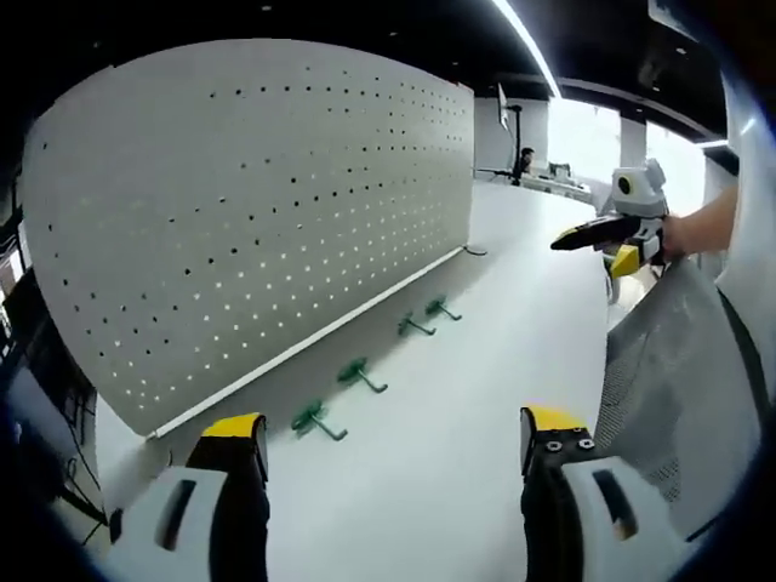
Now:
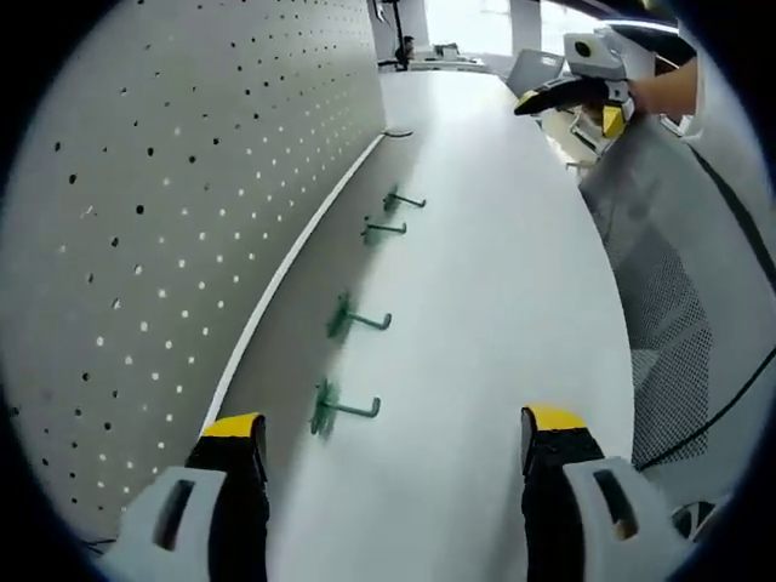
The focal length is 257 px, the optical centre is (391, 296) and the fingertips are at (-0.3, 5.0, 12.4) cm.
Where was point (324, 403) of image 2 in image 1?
[312, 416]
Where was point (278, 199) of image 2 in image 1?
[335, 283]
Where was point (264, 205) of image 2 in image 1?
[322, 284]
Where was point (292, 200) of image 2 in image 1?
[348, 287]
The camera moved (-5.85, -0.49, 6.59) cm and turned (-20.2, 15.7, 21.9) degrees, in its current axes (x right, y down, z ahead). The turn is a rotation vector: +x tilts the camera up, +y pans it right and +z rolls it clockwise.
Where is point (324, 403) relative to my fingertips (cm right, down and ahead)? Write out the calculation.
Match in image 1: (312, 416)
Lens distortion: large, but it has little effect on this depth
With the camera's turn undone = (312, 416) rotated by (20.2, -15.7, -21.9) degrees = (277, 359)
Parallax in x = 277 - 324 = -47 px
Pixels from centre = 277 - 391 = -114 px
Depth = (focal length * move right - pixels from centre * move ahead) / parallax = (257 * (-5.85) - (-114) * 6.59) / (-47) = (-1503.45 - (-751.26)) / (-47) = -752.19 / (-47) = 16.0 cm
Right of the camera ≈ -4.5 cm
Down from the camera ≈ 7.2 cm
From the fingertips = (right, down, depth) - fingertips = (-4.5, 7.2, 16.0) - (-0.3, 5.0, 12.4) = (-4.2, 2.2, 3.6) cm
Between the fingers? no
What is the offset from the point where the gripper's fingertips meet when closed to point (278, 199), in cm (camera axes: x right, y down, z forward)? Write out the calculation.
Match in image 1: (335, 283)
Lens distortion: too large to triangulate
Estimated depth ≈ 22.1 cm
Right of the camera ≈ -11.0 cm
Down from the camera ≈ -9.4 cm
From the fingertips = (right, down, depth) - fingertips = (-11.0, -9.4, 22.1) - (-0.3, 5.0, 12.4) = (-10.7, -14.4, 9.7) cm
Between the fingers? no
